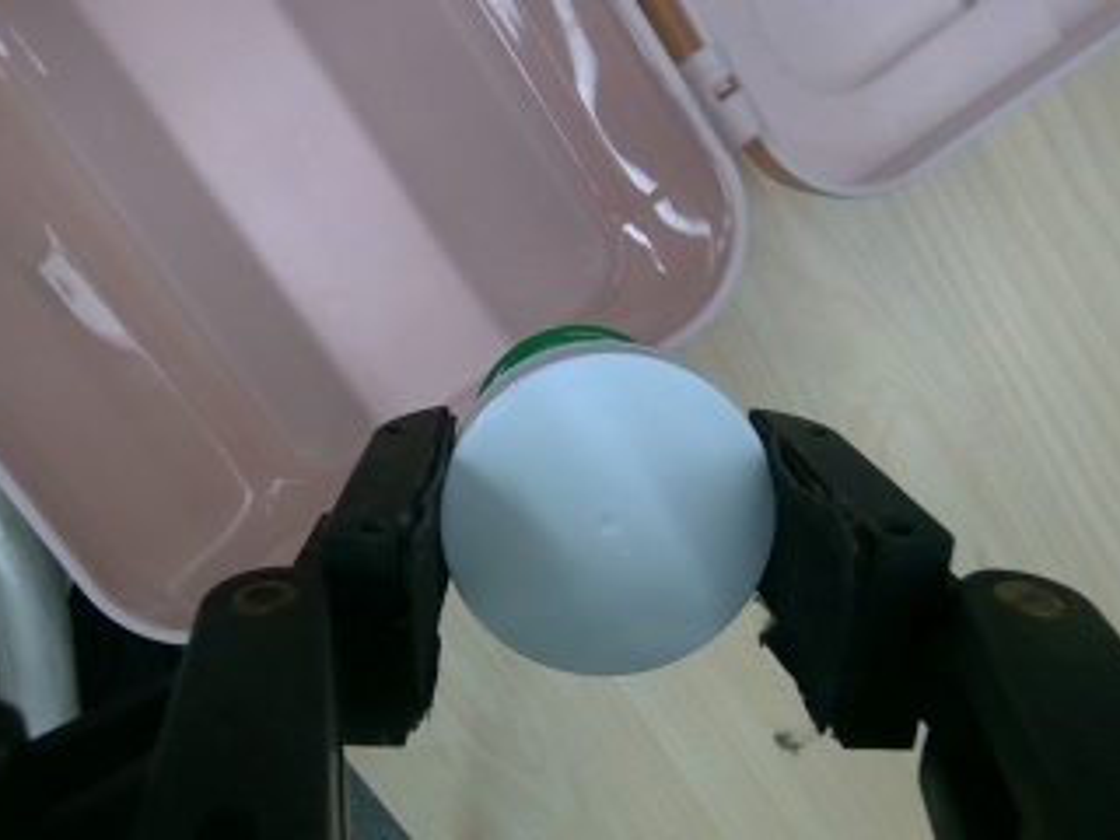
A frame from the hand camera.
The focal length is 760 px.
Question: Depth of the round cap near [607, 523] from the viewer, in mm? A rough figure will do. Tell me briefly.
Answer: Looks like 89 mm.

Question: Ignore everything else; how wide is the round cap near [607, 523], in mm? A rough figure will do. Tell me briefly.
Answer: 39 mm or so.

